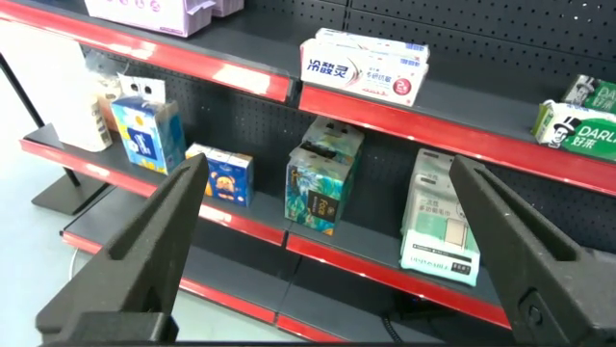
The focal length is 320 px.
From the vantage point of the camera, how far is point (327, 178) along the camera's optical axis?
0.676 metres

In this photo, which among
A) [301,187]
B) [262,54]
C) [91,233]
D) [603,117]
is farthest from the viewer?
[91,233]

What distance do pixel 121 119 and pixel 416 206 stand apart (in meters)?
0.788

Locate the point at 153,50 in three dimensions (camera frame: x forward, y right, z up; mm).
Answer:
(570, -280, 239)

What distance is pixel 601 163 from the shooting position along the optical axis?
435 mm

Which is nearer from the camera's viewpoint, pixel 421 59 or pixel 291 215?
pixel 421 59

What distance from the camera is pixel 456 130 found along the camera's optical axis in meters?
0.474

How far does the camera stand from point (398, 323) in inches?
41.09

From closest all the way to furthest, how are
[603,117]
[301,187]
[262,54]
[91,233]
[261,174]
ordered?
[603,117]
[262,54]
[301,187]
[261,174]
[91,233]

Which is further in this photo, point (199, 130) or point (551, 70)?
point (199, 130)

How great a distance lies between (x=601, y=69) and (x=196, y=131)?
1049 mm

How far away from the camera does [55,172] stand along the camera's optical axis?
166.1 centimetres

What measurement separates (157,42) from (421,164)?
0.689 meters

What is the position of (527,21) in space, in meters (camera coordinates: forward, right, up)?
(0.620, 0.442, 0.319)

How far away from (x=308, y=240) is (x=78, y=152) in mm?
757

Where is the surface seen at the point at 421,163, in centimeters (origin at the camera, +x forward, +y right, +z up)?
(86.6, 31.5, 4.9)

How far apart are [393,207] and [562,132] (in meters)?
0.494

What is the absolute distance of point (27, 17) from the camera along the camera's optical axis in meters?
0.632

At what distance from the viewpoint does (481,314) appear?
721mm

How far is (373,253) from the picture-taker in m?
0.770

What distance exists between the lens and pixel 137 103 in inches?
31.30

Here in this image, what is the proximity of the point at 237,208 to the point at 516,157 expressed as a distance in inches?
24.96

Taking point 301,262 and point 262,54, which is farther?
point 301,262
